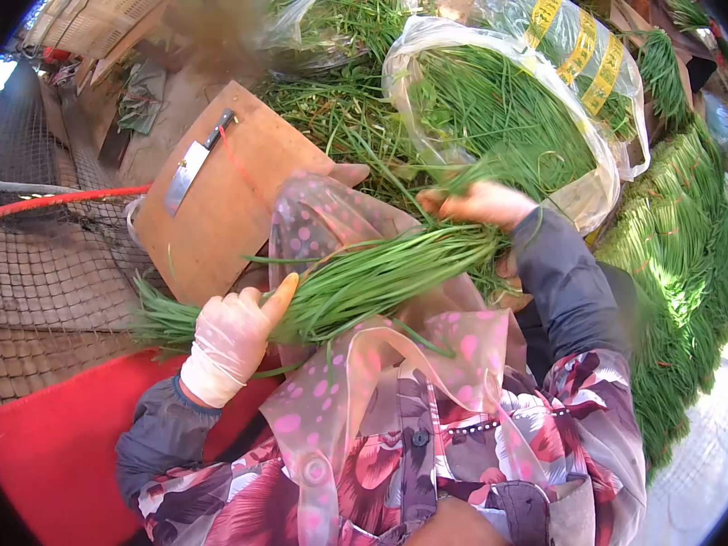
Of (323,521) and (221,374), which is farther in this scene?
(221,374)

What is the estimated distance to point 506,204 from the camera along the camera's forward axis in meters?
0.293

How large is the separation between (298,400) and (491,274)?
23.36 inches

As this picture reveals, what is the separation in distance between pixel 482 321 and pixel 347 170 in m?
0.384

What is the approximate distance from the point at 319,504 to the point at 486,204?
331 mm

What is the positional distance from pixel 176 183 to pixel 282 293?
0.482 meters

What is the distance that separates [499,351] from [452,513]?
0.459 ft

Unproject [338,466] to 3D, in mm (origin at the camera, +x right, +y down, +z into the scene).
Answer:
(-18, 131, 155)

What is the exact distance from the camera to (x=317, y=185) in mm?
368

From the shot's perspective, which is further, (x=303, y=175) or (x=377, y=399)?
(x=303, y=175)

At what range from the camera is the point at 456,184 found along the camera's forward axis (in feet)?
1.064

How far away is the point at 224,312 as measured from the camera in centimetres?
24.3

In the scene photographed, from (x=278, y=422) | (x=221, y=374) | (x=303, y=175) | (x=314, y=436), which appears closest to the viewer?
(x=314, y=436)

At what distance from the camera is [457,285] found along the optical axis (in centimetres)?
44.8

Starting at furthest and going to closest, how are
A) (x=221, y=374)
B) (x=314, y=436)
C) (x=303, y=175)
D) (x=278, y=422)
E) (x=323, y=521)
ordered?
(x=303, y=175) → (x=221, y=374) → (x=278, y=422) → (x=314, y=436) → (x=323, y=521)

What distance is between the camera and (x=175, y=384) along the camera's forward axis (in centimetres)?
21.8

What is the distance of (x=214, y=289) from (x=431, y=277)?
1.409 ft

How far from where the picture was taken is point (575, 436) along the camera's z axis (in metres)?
0.141

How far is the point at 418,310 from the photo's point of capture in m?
0.389

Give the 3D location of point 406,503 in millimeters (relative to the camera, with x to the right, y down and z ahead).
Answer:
(26, 149, 133)

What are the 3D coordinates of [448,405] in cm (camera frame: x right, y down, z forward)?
(6.6, 10.5, 19.6)

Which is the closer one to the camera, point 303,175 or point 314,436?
point 314,436

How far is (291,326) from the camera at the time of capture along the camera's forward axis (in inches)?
11.00
